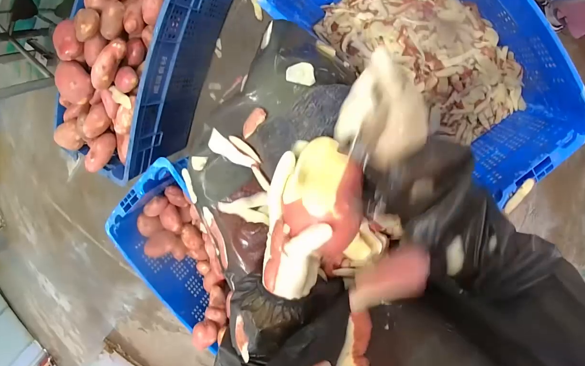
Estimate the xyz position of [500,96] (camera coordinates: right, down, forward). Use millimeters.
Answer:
(526, -239, 597)

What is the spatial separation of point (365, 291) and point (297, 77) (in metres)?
0.239

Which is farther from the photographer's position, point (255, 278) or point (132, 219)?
point (132, 219)

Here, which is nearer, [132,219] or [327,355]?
[327,355]

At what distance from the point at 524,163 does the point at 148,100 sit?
802mm

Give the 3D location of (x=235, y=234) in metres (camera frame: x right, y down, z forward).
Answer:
(-0.081, 0.071, 0.406)

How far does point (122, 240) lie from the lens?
760mm

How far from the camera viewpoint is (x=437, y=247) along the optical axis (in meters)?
0.263

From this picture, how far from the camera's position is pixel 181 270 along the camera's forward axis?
87.6cm

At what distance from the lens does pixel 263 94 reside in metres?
0.332

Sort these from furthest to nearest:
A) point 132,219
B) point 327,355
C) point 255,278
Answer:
1. point 132,219
2. point 255,278
3. point 327,355

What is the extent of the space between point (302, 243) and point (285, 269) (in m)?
0.034

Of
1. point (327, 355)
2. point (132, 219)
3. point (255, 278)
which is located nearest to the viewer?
point (327, 355)

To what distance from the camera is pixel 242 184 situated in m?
0.416

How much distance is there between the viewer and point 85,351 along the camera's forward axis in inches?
76.25

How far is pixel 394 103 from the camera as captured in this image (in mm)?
253

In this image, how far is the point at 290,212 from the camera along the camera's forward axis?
30.1cm

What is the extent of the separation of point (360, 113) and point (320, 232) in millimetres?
117

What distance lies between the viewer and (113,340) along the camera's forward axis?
1626 mm

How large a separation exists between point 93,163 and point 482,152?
94.1 centimetres

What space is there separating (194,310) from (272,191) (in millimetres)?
697

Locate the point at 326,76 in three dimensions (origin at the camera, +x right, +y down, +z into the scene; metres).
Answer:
(0.039, -0.130, 0.338)
